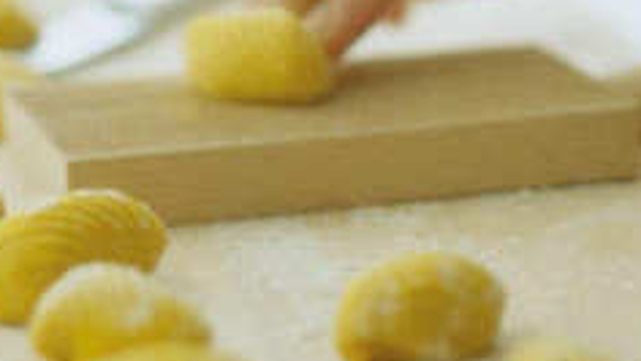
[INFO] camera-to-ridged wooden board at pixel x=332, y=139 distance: 0.660 meters
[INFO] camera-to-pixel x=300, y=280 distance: 0.625 meters
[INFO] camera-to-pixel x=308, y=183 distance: 0.659 meters
